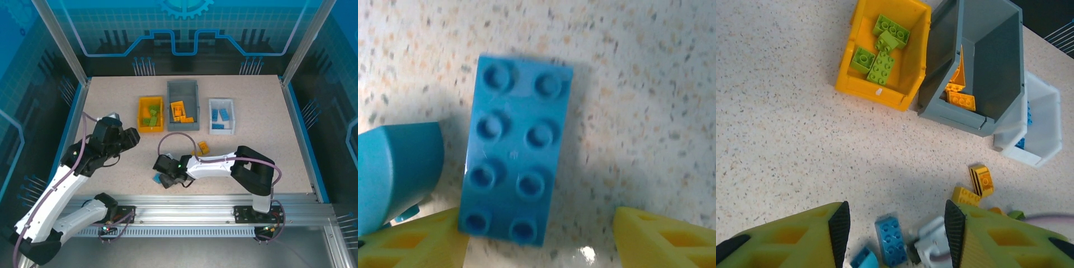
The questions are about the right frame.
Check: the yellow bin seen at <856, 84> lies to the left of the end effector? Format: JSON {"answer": true}
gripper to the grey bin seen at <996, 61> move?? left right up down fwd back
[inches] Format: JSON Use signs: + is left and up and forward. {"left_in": -8, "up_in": 0, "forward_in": 15}
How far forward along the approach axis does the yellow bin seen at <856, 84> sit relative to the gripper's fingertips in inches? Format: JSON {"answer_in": 10}
